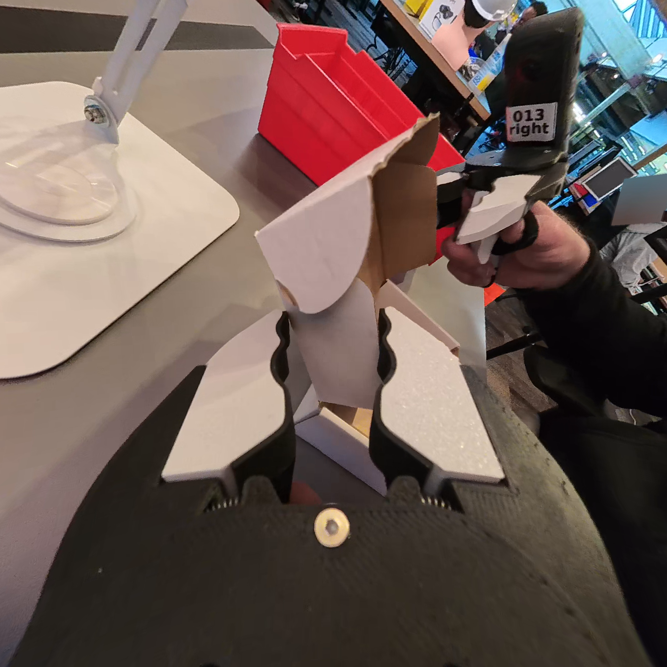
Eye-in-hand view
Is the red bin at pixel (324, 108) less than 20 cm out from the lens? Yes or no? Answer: no
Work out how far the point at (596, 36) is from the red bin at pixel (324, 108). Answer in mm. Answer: approx. 7257 mm
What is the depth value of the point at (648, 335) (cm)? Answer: approx. 31.4 cm
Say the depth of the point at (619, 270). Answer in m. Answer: approx. 1.803 m
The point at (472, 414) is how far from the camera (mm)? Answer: approx. 74 mm
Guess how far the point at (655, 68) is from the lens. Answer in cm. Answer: approx. 439.6 cm
